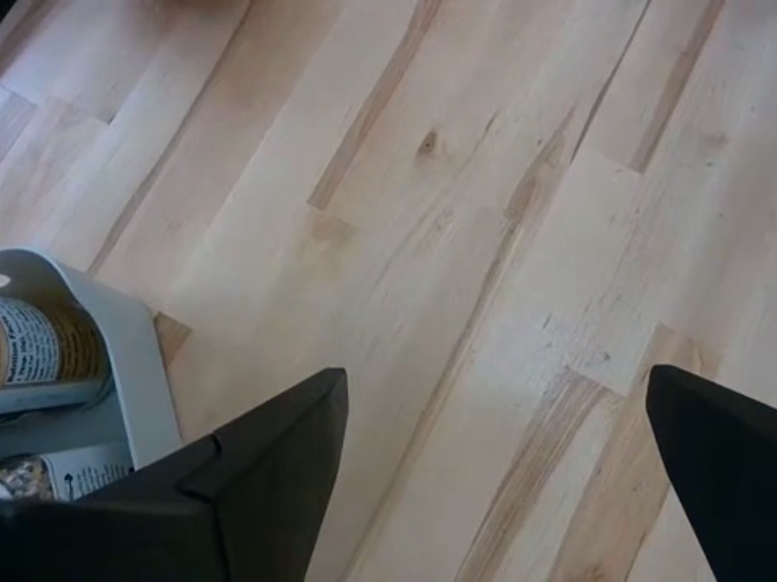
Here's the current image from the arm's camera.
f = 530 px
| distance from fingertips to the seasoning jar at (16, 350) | 220 mm. |
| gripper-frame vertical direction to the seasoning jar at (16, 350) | Down. |
